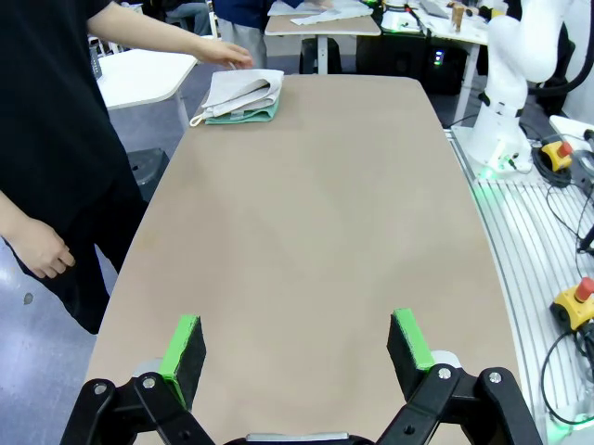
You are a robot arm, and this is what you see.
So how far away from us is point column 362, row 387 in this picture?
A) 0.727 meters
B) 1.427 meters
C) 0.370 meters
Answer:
C
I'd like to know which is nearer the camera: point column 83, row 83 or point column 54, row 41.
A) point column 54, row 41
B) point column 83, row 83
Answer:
A
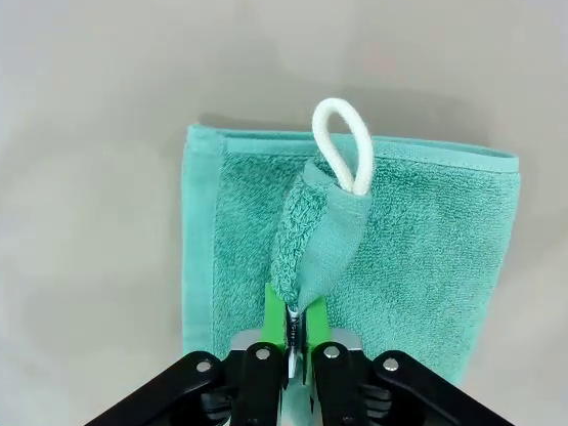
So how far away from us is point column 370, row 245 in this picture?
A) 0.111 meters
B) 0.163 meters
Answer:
B
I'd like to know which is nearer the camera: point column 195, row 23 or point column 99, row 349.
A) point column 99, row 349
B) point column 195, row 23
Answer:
B
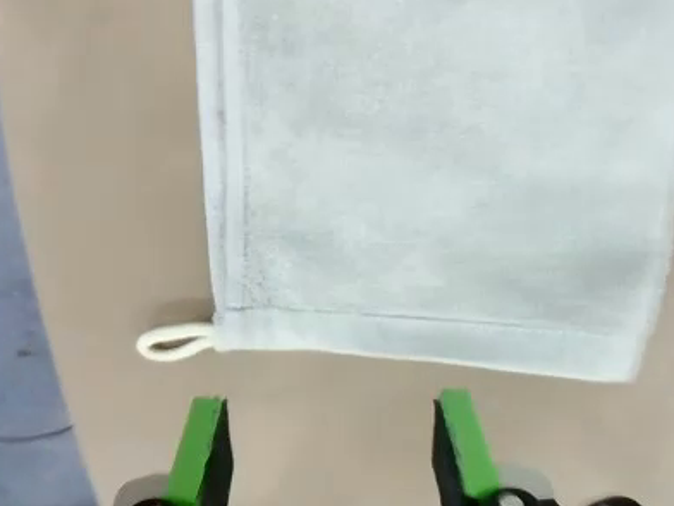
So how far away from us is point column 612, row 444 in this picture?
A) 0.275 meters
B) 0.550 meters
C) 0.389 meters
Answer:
A
